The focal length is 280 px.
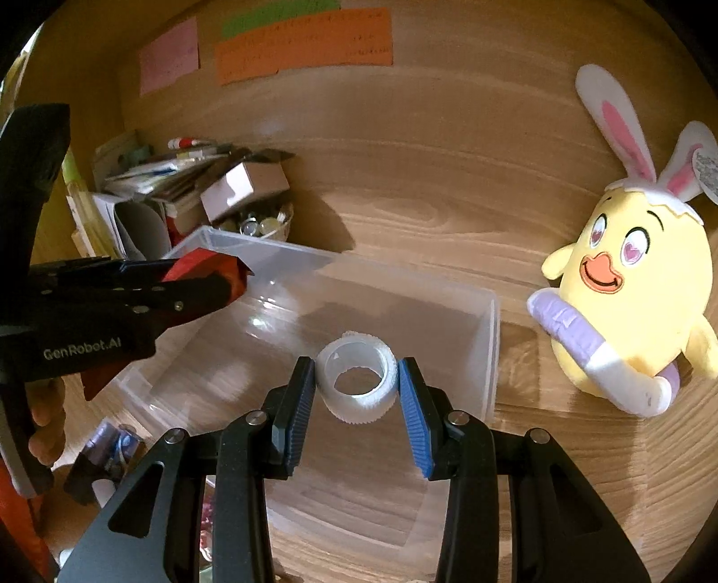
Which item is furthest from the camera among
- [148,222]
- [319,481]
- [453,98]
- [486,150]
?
[148,222]

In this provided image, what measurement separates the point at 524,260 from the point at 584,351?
160 millimetres

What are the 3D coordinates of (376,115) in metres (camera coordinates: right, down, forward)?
(0.021, -0.172, 0.220)

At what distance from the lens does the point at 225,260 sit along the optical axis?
0.500 feet

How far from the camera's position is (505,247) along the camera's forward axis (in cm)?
26.1

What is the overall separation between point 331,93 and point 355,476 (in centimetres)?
32.0

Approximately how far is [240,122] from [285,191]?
108 millimetres

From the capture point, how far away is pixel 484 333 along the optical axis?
15.2cm

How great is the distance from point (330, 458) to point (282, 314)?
13.8cm

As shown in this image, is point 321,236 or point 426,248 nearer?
point 426,248

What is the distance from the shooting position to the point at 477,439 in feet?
0.208

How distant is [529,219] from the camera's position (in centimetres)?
23.1

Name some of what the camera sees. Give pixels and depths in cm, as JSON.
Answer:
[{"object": "wooden desk", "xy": [449, 215], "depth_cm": 26.4}]

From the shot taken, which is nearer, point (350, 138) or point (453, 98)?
point (453, 98)

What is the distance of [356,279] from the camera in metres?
0.196

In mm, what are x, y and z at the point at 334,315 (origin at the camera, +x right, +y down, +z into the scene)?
(-16, 14, 232)

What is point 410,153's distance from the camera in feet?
0.773

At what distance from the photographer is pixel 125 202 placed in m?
0.194
